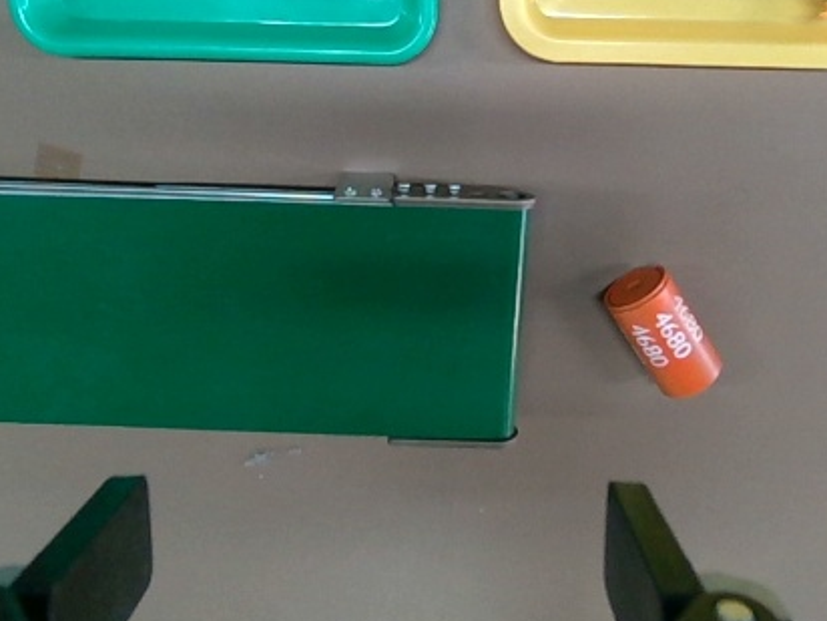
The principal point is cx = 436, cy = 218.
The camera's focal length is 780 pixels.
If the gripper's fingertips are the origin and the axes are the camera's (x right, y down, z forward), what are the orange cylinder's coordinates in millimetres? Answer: (144, -4, 330)
